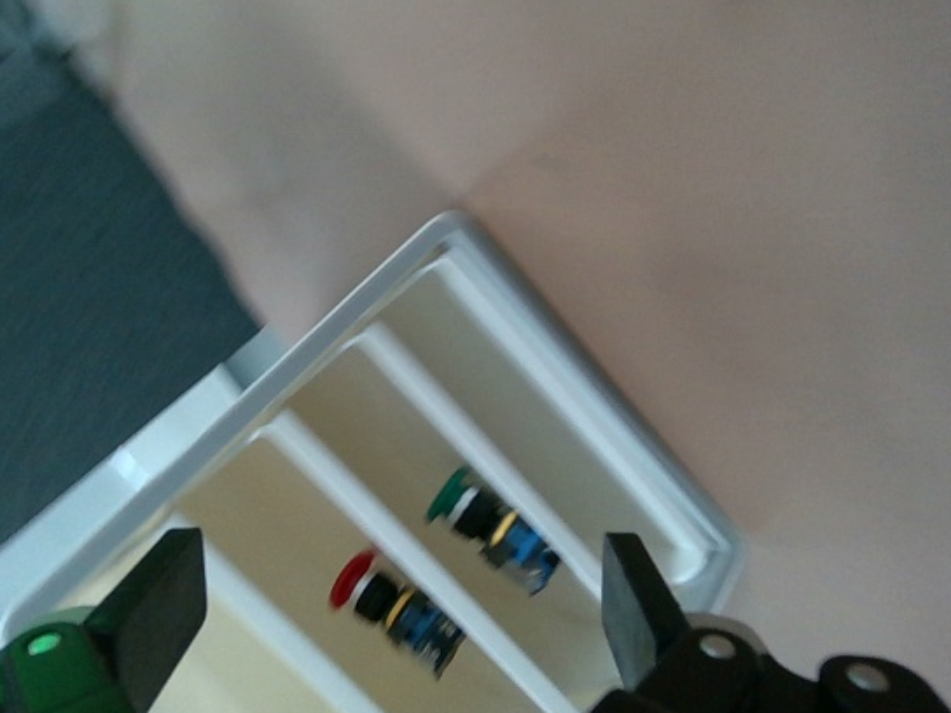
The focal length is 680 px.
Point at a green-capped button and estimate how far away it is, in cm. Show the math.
Position in the image: (485, 516)
Opposite edges: (441, 488), (555, 571)
Span in the image = sqrt((555 - 441)**2 + (571 - 488)**2) = 141 px
Real span ~ 7.9 cm
Depth = focal length * real span / span in the image = 680 * 7.9 / 141 = 38.1 cm
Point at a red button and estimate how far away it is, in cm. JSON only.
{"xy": [378, 589], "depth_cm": 38.4}
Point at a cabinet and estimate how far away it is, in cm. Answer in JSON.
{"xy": [581, 394], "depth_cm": 40.5}
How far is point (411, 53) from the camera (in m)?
0.336
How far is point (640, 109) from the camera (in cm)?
27.0
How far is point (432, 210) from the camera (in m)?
0.413
